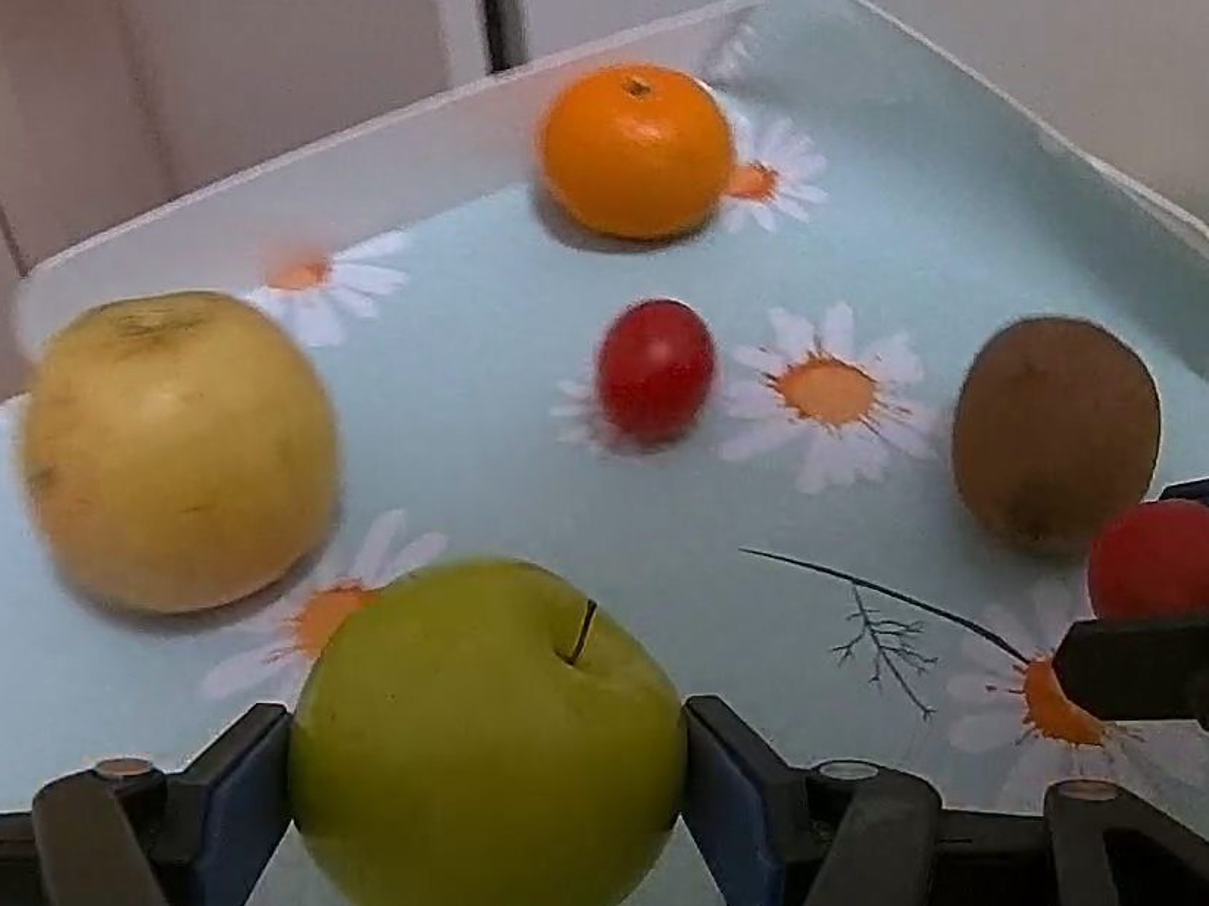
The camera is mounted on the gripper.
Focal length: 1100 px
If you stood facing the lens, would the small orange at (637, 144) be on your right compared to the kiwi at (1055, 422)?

Yes.

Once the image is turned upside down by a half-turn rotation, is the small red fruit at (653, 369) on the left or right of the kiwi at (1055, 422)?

Right.

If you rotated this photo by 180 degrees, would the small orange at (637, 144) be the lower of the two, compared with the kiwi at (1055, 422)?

Yes.

